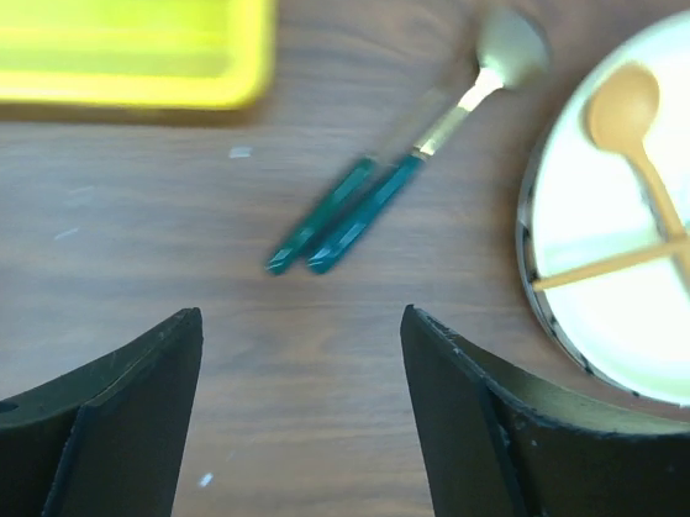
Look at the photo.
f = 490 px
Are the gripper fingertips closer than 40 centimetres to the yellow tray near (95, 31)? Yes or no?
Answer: Yes
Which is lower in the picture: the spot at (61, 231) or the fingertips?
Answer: The fingertips
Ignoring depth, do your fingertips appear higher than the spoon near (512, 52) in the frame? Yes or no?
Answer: No
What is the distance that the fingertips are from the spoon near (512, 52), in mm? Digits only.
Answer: 201
